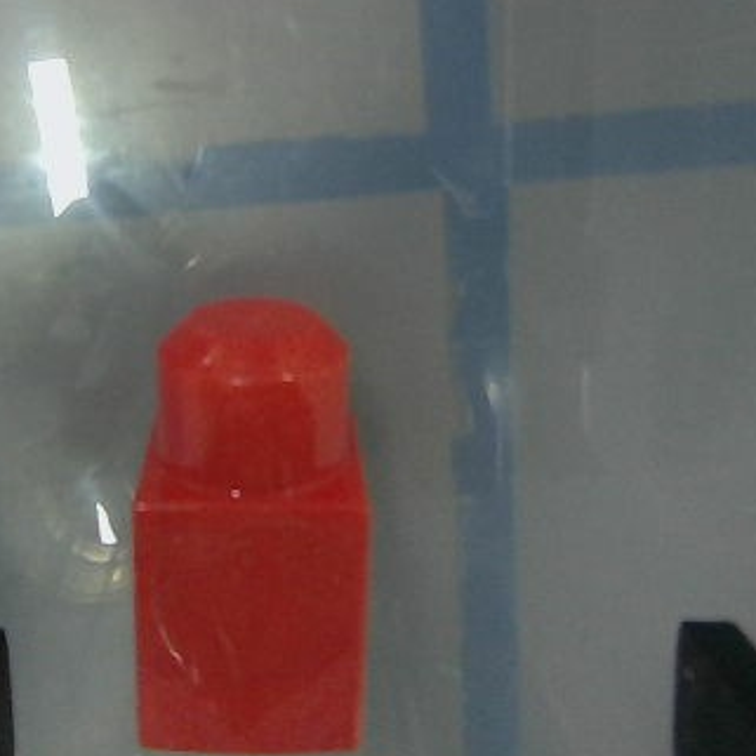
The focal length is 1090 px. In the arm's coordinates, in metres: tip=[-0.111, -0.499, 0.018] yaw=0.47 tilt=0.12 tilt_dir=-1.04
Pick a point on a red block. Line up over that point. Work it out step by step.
Red block: pixel (250, 552)
Spot straight below the gripper: (336, 650)
Gap right in the image ~ -0.012 m
Gap up in the image ~ 0.024 m
Image right, in the arm's axes = (cos(yaw), sin(yaw)) = (cos(0.47), sin(0.47)) = (0.892, 0.453)
Image up, in the arm's axes = (-sin(yaw), cos(yaw)) = (-0.453, 0.892)
Move = gap right * image right + gap up * image up = -0.012 * (0.892, 0.453) + 0.024 * (-0.453, 0.892) = (-0.022, 0.016) m
New position = tip + move = (-0.111, -0.499) + (-0.022, 0.016) = (-0.133, -0.483) m
Distance to move = sqrt((-0.022)**2 + 0.016**2) = 0.027 m
Lined up before moving (within 0.02 m)? 0.027 >= 0.02, so no
